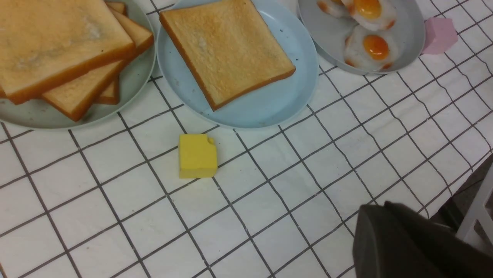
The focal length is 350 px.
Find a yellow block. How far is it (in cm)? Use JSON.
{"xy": [197, 155], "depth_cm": 32.5}
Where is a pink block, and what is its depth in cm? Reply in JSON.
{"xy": [438, 34], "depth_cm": 46.3}
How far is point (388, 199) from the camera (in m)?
0.397
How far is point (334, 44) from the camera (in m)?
0.454
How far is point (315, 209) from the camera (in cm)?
37.2
